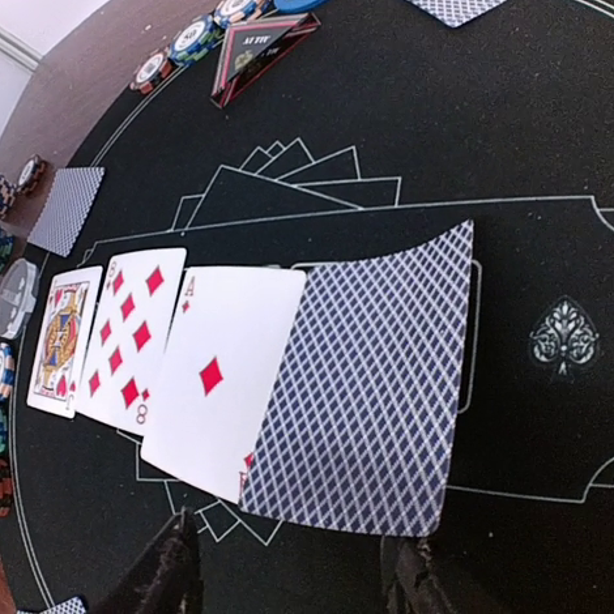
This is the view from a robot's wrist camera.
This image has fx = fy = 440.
Compared with the fingertips, the dark triangular marker at (255, 45) sits off to the side by 1.9 cm to the left.
Projected onto the approach axis, the distance from the fingertips to the dark triangular marker at (255, 45) comes to 18.7 cm.
To aim directly at the dark triangular marker at (255, 45), the end effector must shift, in its own camera frame, up.
